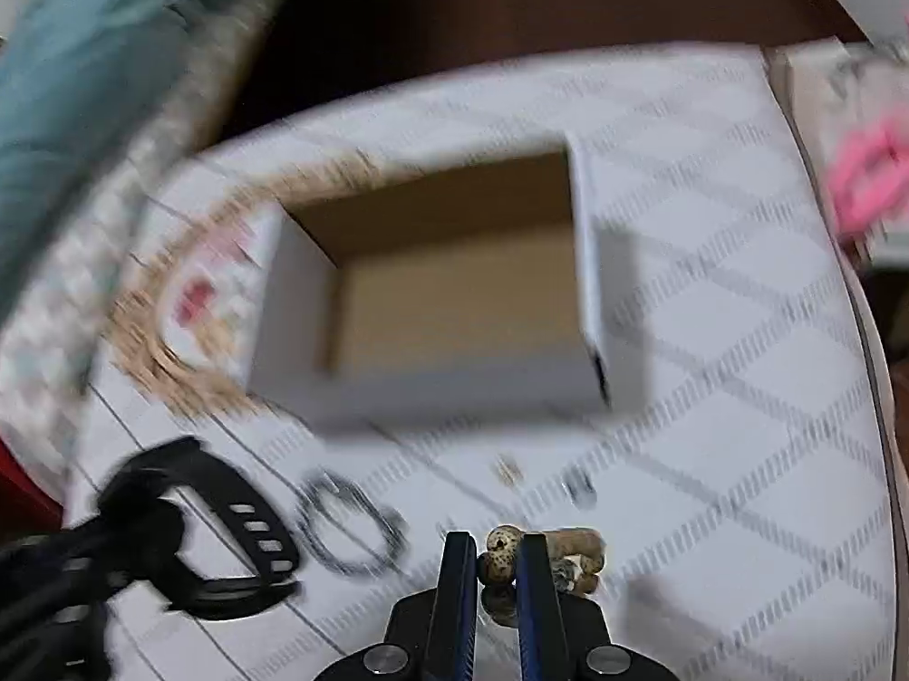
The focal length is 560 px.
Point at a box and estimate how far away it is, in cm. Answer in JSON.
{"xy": [445, 292], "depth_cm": 32.5}
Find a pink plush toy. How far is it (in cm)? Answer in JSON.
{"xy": [888, 166], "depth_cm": 52.9}
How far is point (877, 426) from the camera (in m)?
0.245
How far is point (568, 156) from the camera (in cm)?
26.2
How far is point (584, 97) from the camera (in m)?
0.352
